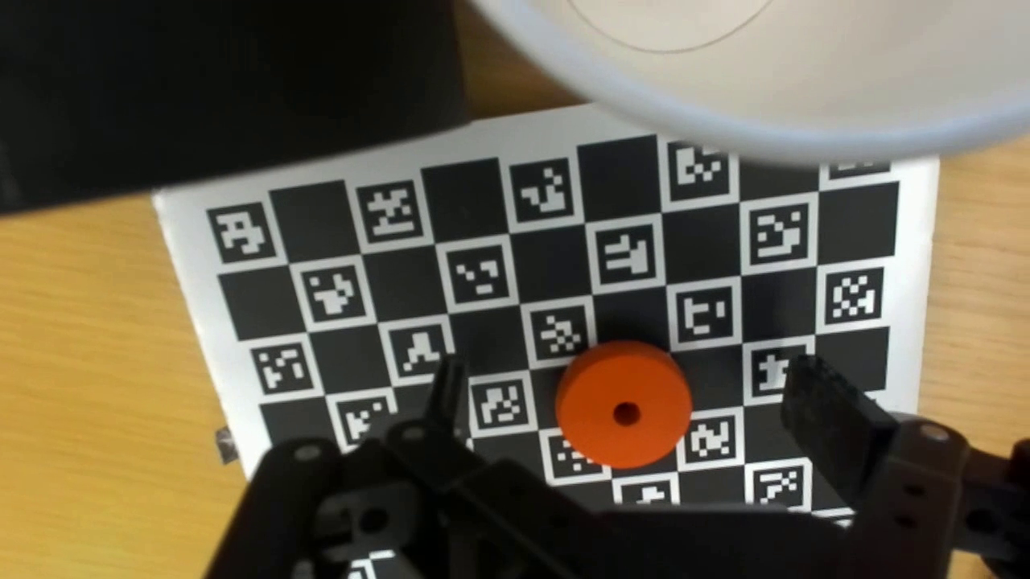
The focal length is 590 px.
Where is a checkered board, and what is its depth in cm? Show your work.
Location: (555, 261)
Edge pixels: (176, 269), (922, 337)
Size in pixels = sqrt((922 - 176)^2 + (337 - 269)^2) = 749 px
Actual size ≈ 20.5 cm
Distance = focal length * actual size / size in pixels = 590 * 20.5 / 749 = 16.1 cm
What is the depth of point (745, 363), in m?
0.17
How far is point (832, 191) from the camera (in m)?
0.15
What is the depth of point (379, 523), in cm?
11.4
